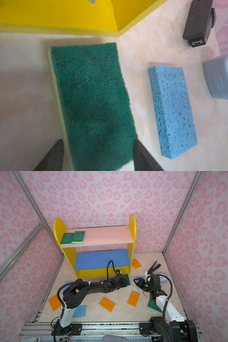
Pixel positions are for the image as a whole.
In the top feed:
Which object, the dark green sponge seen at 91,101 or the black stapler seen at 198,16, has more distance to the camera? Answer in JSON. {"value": "black stapler"}
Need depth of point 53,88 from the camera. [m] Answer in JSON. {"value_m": 0.106}
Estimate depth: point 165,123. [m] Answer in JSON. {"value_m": 0.178}
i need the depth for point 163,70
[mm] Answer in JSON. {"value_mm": 190}
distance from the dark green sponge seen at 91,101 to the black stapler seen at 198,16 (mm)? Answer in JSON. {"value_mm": 312}
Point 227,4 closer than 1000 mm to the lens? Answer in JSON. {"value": true}
